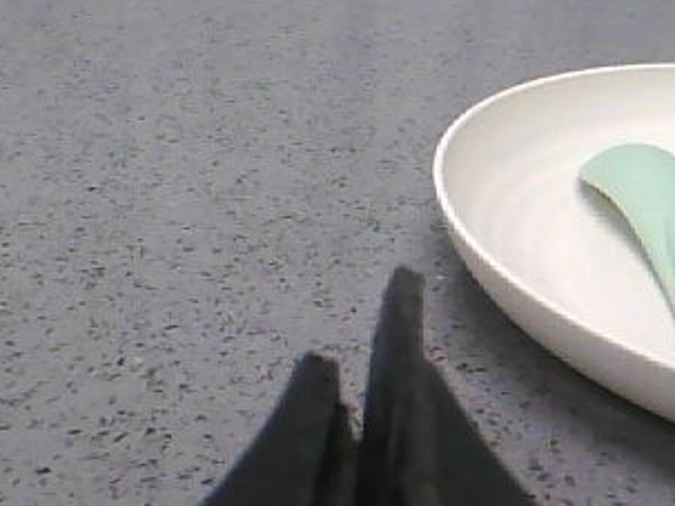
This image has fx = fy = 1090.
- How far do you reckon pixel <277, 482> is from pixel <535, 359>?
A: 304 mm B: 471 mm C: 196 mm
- C
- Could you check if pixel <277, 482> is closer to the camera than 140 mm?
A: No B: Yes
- B
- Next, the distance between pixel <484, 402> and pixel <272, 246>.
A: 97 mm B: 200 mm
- A
